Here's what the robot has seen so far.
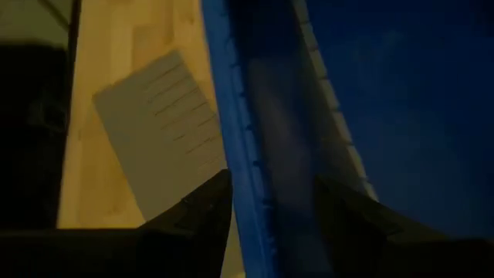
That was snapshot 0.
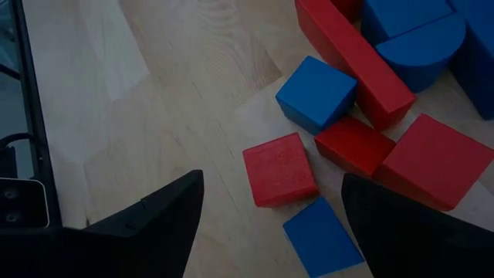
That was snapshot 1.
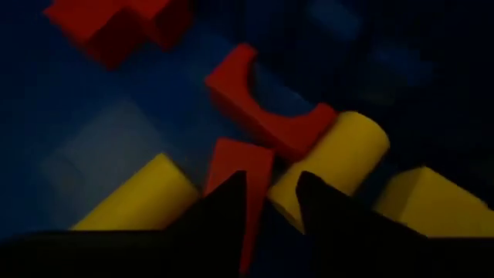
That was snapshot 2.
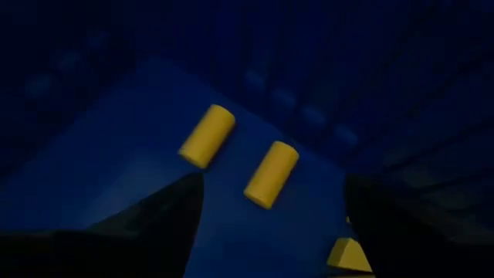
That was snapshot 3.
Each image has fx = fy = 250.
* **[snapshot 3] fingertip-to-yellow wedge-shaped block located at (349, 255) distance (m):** 0.146
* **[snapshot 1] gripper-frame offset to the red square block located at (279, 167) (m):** right 0.004; up 0.001; forward 0.012
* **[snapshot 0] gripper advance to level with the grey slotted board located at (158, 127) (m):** 0.332
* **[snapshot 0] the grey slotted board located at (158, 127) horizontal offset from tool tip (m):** left 0.173
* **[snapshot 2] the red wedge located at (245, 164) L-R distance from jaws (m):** left 0.012
